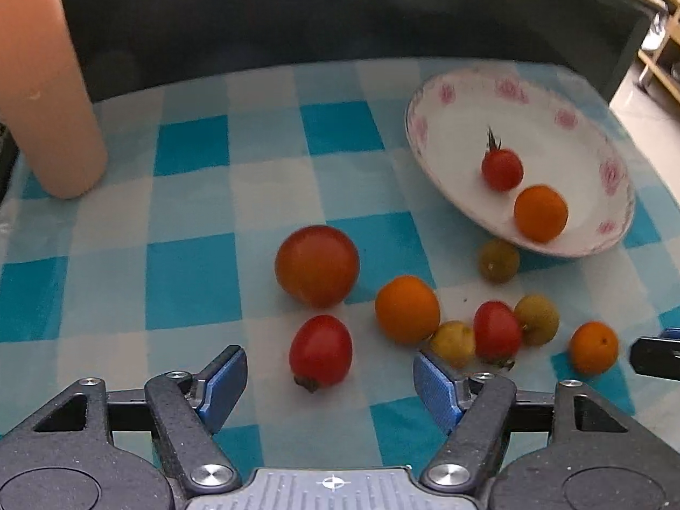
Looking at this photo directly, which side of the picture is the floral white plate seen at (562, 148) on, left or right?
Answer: right
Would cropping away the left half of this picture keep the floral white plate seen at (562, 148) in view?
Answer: yes
